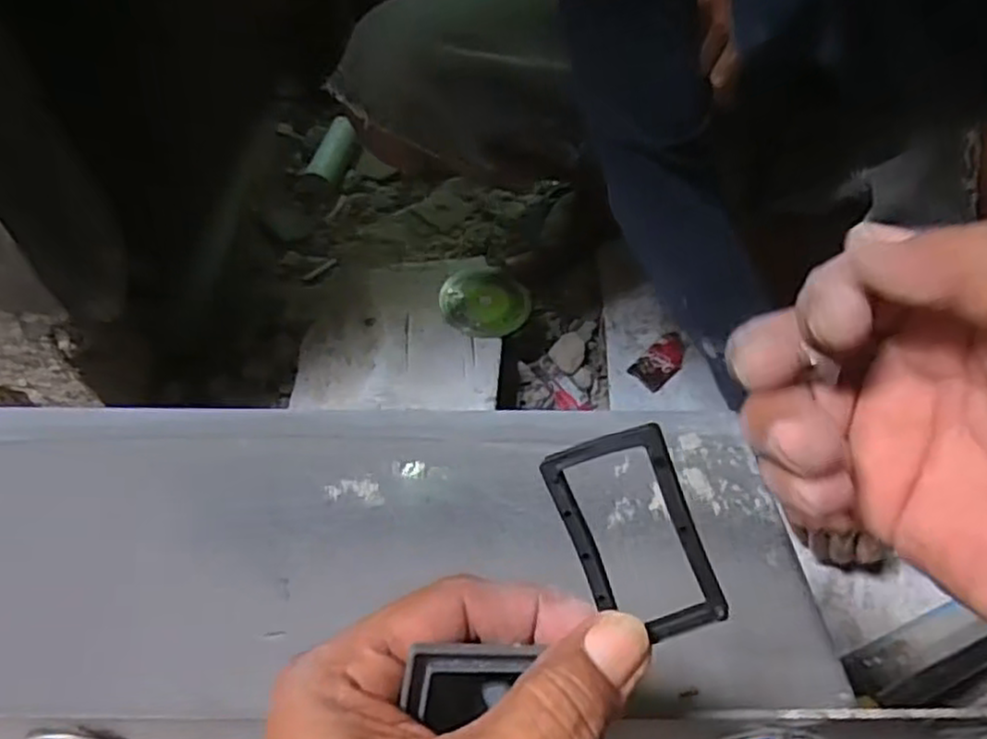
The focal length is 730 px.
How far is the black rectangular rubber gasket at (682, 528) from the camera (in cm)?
20.2
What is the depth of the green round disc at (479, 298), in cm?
85.2
